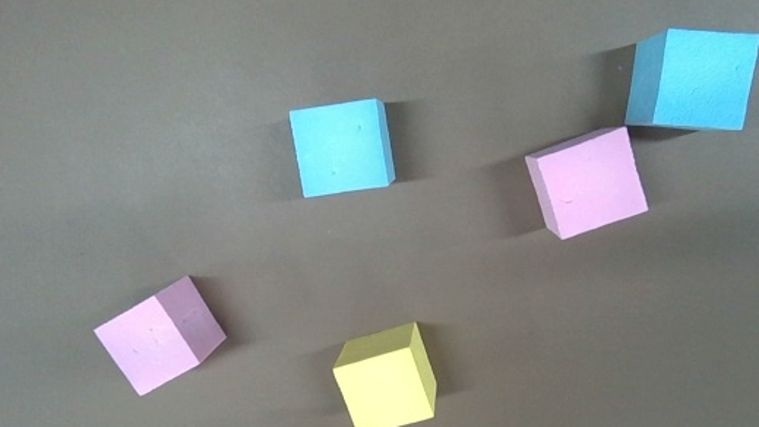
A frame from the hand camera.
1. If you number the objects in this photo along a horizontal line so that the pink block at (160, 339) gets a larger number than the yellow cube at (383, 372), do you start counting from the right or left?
Right
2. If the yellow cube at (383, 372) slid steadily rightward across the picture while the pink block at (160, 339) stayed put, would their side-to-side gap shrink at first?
No
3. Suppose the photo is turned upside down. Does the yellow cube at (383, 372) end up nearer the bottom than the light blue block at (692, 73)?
No
